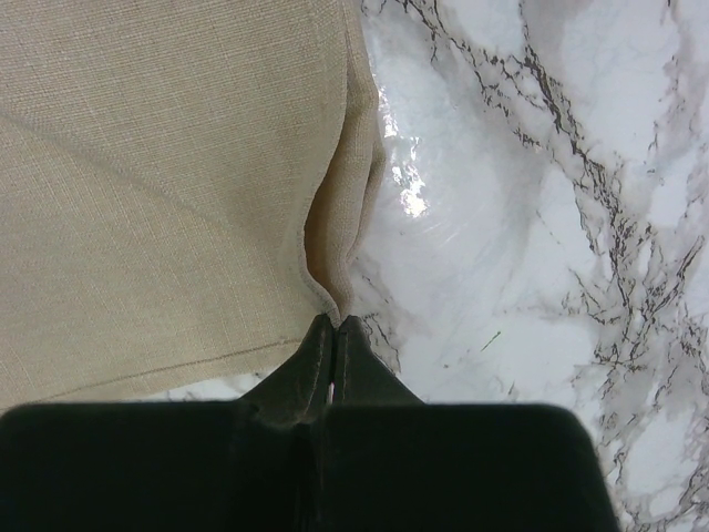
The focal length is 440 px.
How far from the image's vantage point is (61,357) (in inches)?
7.13

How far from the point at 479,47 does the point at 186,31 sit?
0.096m

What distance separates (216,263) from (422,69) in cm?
10.5

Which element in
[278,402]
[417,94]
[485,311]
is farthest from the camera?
[485,311]

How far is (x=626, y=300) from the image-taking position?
0.691 ft

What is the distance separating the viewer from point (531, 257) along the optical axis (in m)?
0.192

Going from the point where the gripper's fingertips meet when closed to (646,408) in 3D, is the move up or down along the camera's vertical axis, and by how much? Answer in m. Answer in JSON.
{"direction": "down", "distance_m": 0.062}

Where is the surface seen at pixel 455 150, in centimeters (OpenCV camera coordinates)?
(3.7, -4.5, 16.5)

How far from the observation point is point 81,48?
0.130 meters

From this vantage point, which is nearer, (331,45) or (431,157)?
(331,45)

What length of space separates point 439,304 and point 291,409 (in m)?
0.132

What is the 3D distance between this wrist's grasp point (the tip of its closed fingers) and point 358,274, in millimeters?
40

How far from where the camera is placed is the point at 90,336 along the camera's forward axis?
0.586 ft

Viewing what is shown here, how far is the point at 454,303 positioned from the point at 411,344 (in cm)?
2.8

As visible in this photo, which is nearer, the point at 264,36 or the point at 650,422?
the point at 264,36

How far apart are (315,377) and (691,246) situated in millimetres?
200

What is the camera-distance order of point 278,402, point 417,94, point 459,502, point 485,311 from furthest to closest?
point 485,311 → point 417,94 → point 278,402 → point 459,502

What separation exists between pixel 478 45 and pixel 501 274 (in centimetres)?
9.4

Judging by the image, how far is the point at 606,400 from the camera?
0.243 m

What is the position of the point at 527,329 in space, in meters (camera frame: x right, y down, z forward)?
(0.083, 0.030, 0.211)

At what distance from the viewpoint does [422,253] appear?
0.184 metres

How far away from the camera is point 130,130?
0.141 m

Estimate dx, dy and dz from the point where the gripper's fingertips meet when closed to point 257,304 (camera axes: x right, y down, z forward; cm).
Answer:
(-3.5, -0.5, 3.2)

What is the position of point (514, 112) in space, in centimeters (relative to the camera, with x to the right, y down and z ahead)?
(5.9, -5.8, 16.1)

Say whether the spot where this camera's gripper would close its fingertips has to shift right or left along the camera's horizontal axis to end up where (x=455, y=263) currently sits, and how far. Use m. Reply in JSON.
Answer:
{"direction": "right", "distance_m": 0.049}

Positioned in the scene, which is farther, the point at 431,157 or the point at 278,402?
the point at 431,157

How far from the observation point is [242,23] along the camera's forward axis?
134 mm
